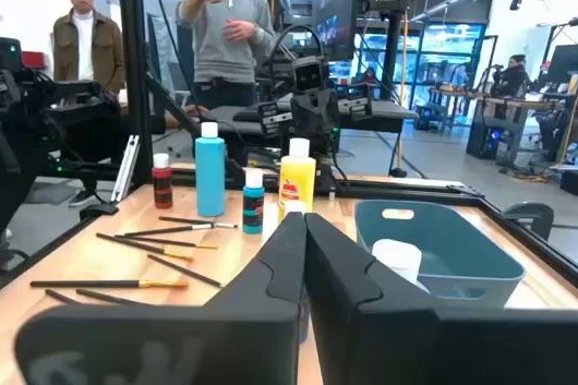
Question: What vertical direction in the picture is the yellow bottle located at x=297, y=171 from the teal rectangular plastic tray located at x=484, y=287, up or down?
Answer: Up.

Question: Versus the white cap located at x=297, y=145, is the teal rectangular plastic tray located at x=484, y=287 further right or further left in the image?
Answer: Right.

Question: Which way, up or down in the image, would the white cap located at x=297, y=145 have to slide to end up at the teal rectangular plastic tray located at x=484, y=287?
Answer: Down.

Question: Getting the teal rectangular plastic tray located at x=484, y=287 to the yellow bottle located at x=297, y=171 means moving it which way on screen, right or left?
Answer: Left.

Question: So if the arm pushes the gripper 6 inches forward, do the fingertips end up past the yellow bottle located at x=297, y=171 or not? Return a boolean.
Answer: False

